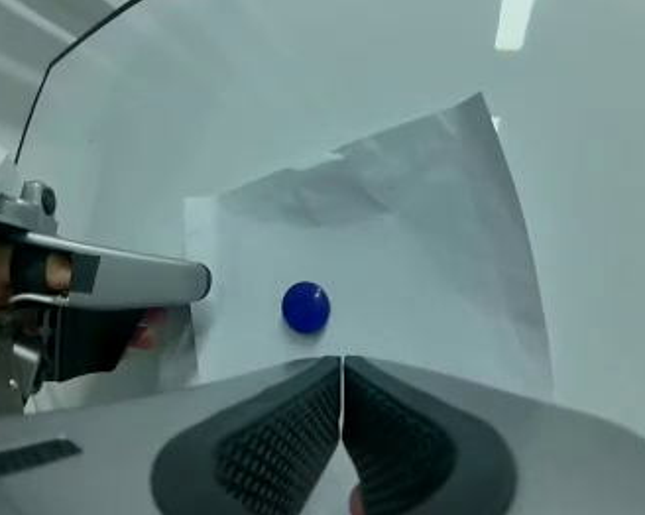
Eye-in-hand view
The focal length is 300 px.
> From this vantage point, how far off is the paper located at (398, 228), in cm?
Depth: 16.0 cm.
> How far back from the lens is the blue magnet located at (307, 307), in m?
Its depth is about 0.170 m.
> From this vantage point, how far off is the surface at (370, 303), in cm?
I'd estimate 16.3 cm.
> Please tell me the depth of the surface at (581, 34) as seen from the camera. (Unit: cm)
I'd say 11.7 cm.
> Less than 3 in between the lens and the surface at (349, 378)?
no
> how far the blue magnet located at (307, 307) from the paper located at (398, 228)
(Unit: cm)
About 6.7 cm, straight-line.
